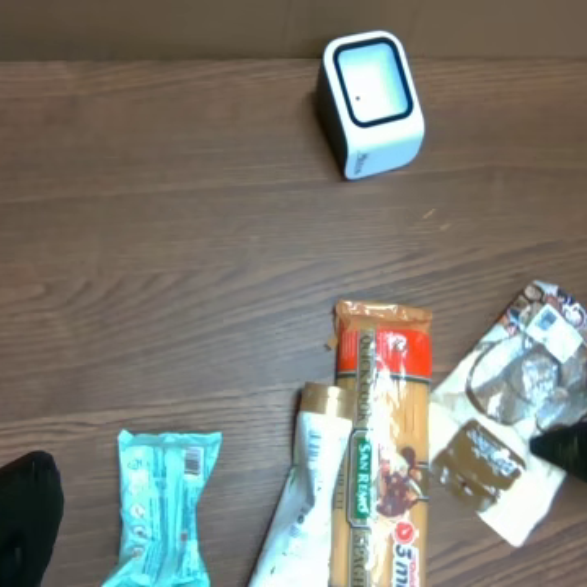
Compute the up-down displacement of the package at (380, 516) from the gripper's pointing axis in the gripper frame. Use inches. 11.5 inches down
Please say if the package at (380, 516) is on the left or right of the tool. right
How much farther forward along the gripper's axis is the package at (380, 516) than the fingertips in inches? roughly 9.8 inches
